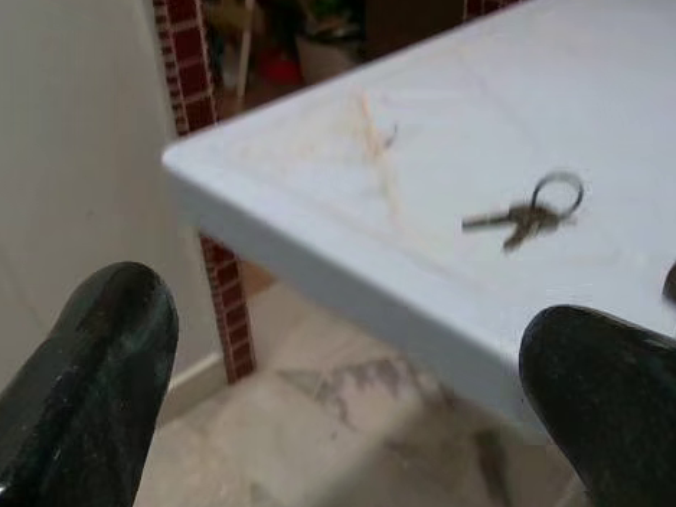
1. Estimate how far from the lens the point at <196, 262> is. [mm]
1009 millimetres
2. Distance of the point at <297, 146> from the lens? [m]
0.421 metres
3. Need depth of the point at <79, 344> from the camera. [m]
0.072 metres
